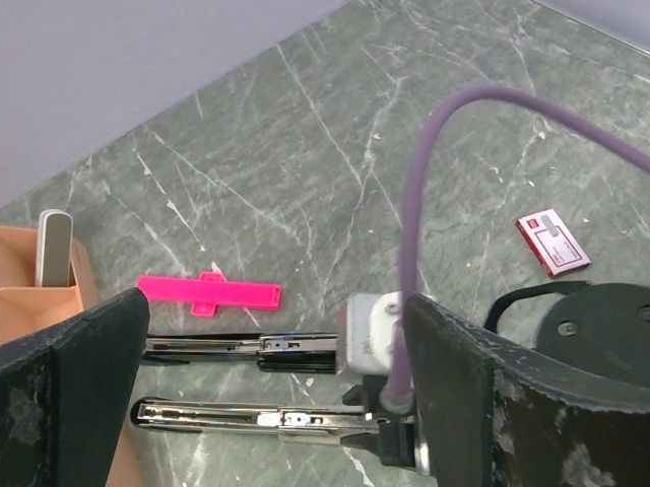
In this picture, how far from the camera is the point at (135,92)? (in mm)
Approximately 593 mm.

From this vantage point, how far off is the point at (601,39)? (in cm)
61.3 cm.

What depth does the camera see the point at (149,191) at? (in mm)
That's 557 mm.

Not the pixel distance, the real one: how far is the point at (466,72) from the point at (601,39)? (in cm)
I get 18.4 cm.

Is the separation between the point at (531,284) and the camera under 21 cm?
No

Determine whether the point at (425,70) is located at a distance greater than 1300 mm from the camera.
No

